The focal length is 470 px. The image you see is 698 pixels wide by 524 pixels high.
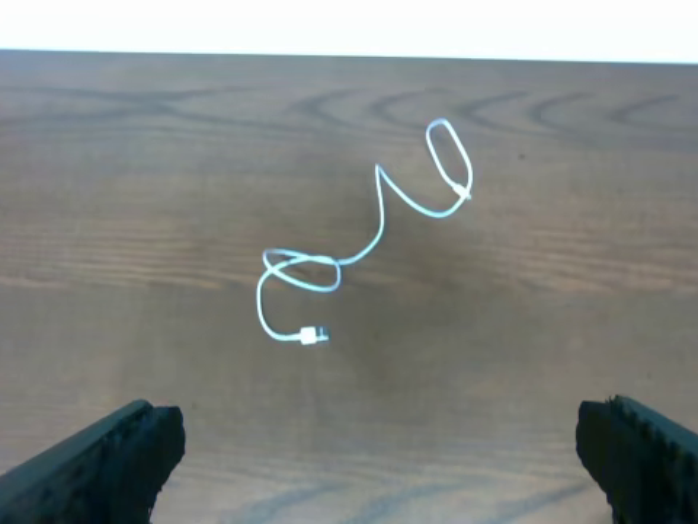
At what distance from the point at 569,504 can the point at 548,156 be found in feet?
1.236

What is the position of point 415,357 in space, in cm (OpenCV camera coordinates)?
(6.4, 9.1, 44.6)

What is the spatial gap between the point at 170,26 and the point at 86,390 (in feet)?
1.506

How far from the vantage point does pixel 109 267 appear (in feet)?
1.652

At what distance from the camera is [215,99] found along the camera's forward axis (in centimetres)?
61.1

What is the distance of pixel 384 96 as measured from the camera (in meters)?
0.606

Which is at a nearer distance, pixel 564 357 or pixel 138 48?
pixel 564 357

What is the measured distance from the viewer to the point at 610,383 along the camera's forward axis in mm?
426

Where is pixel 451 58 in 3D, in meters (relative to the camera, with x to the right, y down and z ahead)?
(0.141, -0.277, 0.635)

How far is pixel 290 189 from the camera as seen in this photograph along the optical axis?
0.542 metres

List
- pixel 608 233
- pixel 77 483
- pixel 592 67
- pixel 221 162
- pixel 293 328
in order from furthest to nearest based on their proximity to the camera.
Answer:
pixel 592 67, pixel 221 162, pixel 608 233, pixel 293 328, pixel 77 483

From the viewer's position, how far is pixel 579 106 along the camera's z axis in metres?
0.589

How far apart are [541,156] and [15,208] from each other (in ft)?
1.978

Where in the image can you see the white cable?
[381,220]

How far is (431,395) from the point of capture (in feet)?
1.410

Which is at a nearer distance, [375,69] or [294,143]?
[294,143]

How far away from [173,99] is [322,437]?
1.493ft

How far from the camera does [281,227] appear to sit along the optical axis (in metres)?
0.519
